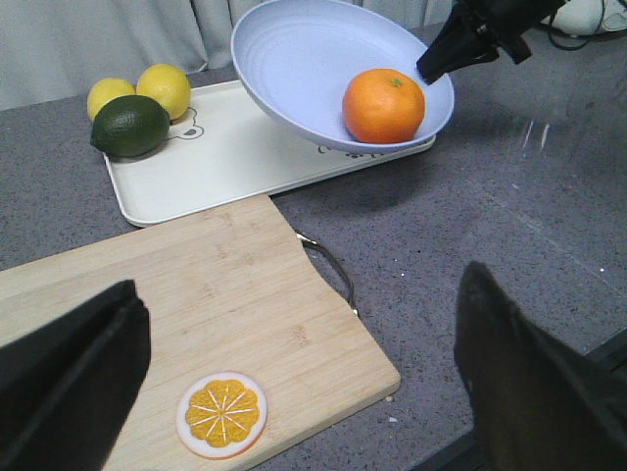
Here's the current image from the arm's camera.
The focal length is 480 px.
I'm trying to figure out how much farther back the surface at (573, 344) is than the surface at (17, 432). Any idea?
12.2 inches
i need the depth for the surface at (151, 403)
12.7 inches
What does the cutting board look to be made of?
Light-coloured wood
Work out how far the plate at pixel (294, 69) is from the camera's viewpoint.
19.5 inches
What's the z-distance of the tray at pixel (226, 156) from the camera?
22.6 inches
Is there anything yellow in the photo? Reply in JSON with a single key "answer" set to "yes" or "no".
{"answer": "yes"}
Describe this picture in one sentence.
A pale blue plate holding an orange, round fruit-like object is above a white tray on a dark speckled surface, with a cutting board, a citrus slice, two yellow fruits and a dark green one also in view.
